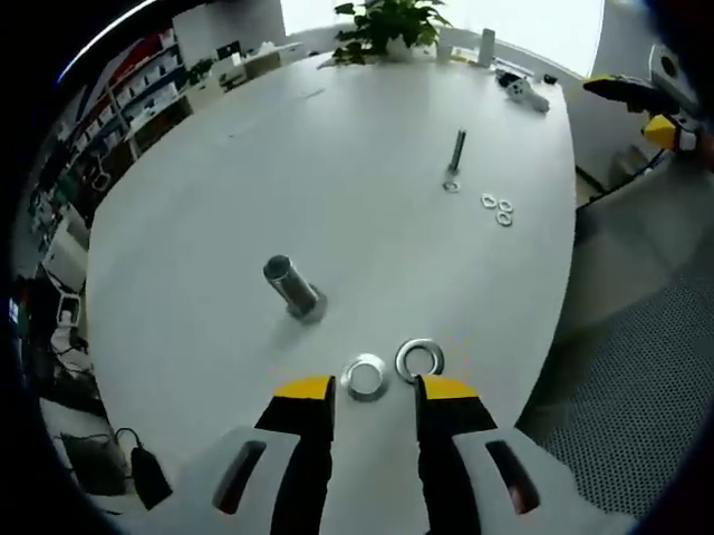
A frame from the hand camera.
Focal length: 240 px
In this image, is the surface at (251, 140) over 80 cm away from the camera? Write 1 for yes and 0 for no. 0
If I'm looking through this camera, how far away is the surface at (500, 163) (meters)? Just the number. 0.28
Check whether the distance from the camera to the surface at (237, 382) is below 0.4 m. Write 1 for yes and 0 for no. 1
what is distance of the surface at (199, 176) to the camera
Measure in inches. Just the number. 12
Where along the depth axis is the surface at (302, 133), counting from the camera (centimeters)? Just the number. 33
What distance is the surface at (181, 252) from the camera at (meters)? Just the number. 0.23
